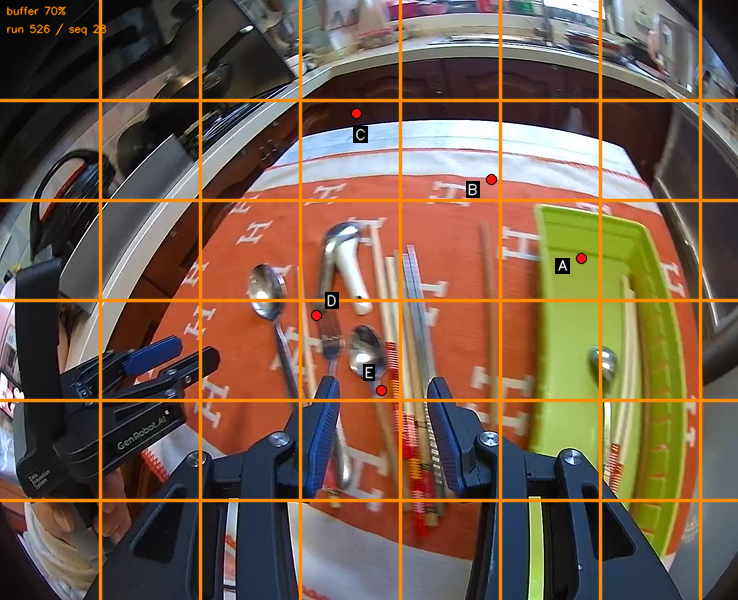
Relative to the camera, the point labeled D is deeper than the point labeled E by two inches.
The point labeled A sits nine inches from the camera.
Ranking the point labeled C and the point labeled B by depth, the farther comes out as the point labeled C.
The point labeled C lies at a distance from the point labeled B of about twenty-nine inches.
